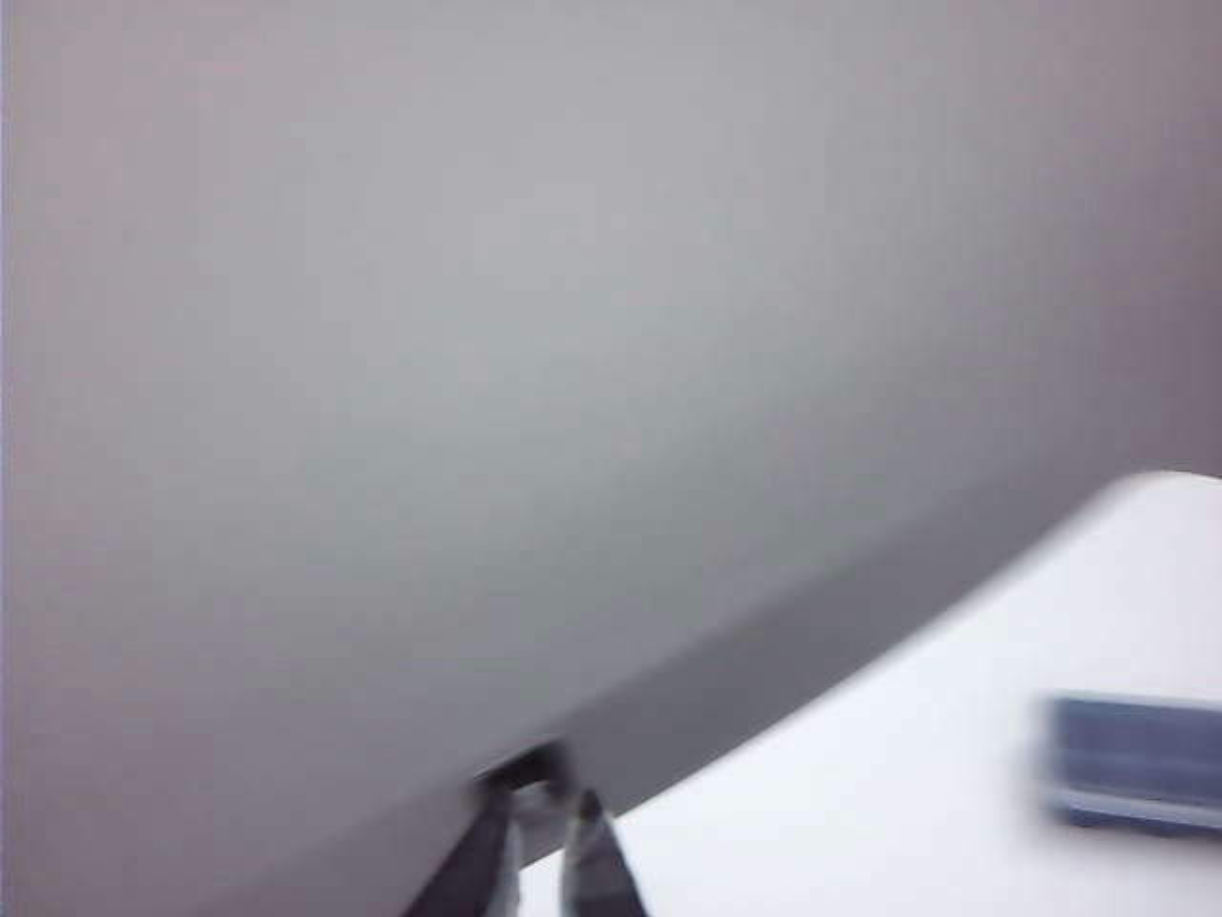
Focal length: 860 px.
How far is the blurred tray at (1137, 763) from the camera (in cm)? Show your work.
Actual span ≈ 6.3 cm
Opposite edges: (1129, 825), (1138, 699)
Apparent span = √((1138 - 1129)² + (825 - 699)²) = 126 px
Distance = focal length · actual span / apparent span = 860 · 6.3 / 126 = 43.0 cm
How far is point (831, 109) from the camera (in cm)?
74.0
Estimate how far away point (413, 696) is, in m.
0.803
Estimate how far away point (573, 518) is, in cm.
79.6
